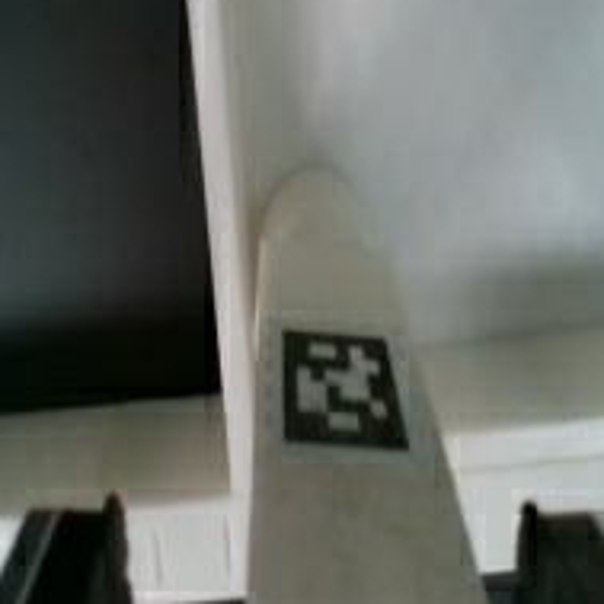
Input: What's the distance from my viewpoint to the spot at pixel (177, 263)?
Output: 0.153 metres.
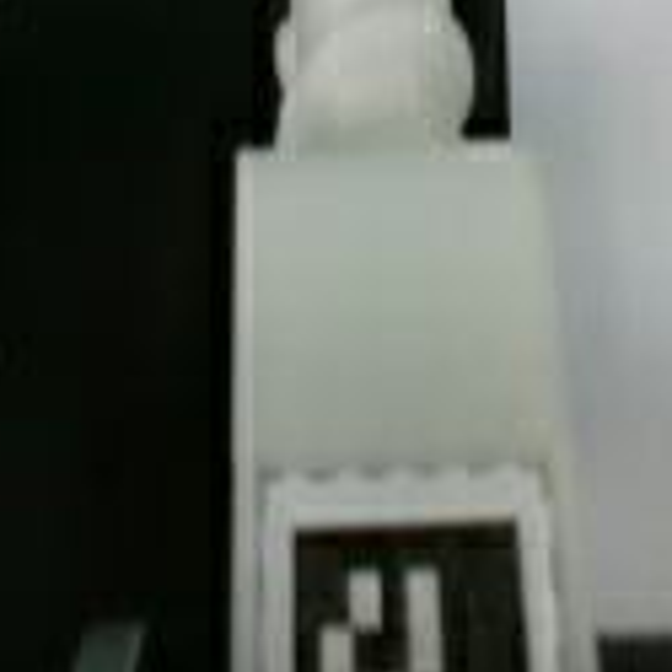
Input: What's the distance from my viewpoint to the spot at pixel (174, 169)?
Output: 0.118 metres.
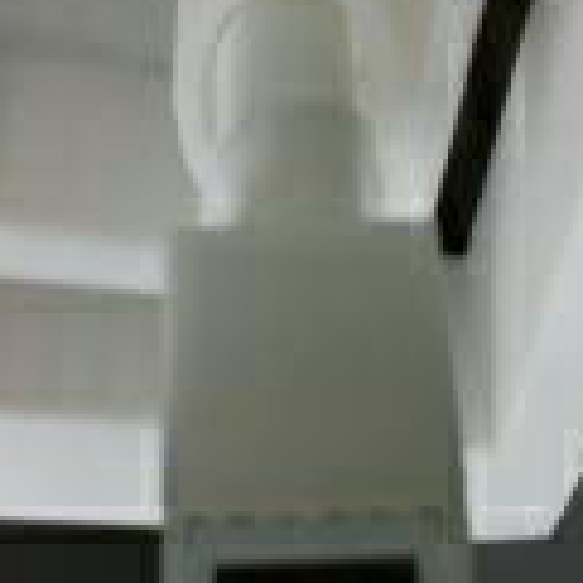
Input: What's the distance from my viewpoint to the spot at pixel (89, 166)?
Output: 0.131 metres.
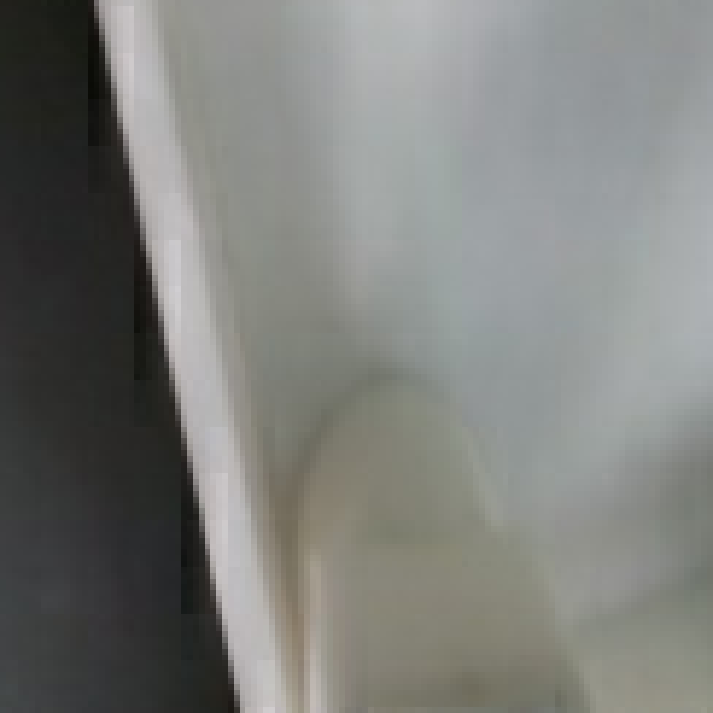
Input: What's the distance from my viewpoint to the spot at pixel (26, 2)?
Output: 0.134 metres.
